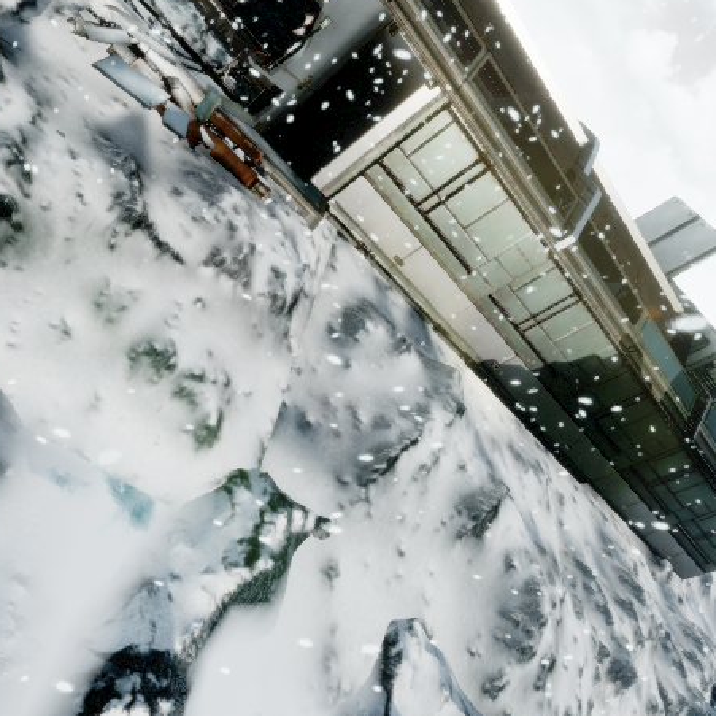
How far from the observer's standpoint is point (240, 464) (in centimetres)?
585

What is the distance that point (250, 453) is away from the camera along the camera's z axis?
602cm

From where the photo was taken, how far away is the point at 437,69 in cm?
773

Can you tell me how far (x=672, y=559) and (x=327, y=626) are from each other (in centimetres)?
1581

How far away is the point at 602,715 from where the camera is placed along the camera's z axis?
10344 millimetres

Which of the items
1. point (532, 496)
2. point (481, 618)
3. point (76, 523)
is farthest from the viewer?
point (532, 496)

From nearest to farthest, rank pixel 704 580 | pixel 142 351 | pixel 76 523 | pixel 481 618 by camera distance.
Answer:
pixel 76 523
pixel 142 351
pixel 481 618
pixel 704 580

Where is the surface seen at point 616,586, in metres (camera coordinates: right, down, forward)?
(6.15, 5.33, 12.57)

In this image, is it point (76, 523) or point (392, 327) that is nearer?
point (76, 523)

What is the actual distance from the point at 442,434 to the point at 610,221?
736cm

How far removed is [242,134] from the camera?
7410 millimetres

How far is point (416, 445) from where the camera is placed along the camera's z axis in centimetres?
775

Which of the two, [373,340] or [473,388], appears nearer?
[373,340]

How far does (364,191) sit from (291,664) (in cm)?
695

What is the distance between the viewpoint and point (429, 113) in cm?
801

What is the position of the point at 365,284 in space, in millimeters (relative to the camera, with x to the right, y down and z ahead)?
(156, -1377, 9227)

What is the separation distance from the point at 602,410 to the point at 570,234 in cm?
497

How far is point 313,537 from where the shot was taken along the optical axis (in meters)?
6.24

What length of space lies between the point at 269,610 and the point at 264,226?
178 inches

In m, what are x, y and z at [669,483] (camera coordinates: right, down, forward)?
(8.64, 3.40, 14.40)

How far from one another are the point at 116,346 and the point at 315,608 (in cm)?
353

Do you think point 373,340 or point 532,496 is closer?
point 373,340

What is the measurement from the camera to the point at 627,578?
12.8 meters
